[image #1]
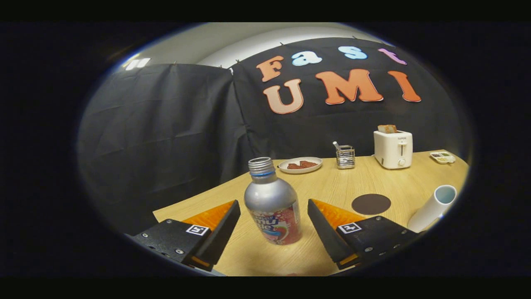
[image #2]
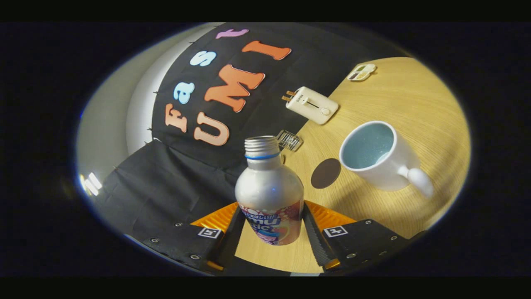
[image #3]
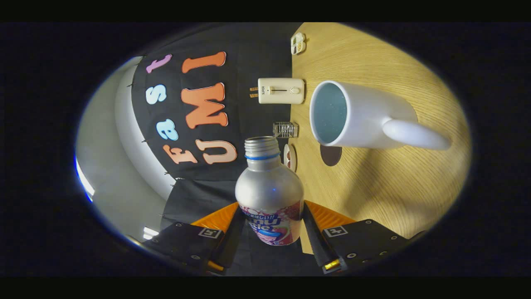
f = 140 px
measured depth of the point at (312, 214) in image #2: 0.11 m
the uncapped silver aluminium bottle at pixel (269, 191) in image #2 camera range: 0.10 m
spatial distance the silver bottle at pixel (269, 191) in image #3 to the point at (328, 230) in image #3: 0.06 m
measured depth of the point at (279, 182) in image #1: 0.15 m
